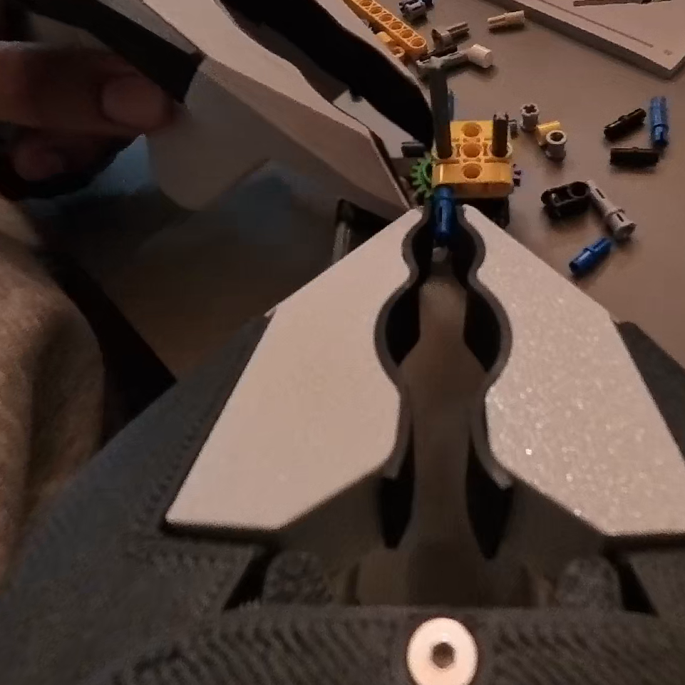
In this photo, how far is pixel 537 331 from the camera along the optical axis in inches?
3.49

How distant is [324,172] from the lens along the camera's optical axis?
15.0 centimetres

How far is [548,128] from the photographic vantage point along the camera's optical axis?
0.187m

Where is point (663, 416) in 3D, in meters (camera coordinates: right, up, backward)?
(0.043, -0.010, -0.073)

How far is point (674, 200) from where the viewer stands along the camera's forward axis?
16.9cm

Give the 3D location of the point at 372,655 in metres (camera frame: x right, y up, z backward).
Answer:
(0.003, -0.027, -0.055)

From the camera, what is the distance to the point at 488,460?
0.240ft

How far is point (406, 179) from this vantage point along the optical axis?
0.180 metres

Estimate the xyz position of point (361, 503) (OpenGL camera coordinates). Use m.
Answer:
(0.003, -0.018, -0.072)

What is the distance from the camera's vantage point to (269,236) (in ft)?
0.673

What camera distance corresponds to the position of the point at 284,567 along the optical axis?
6.6cm

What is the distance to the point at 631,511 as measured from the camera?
64mm
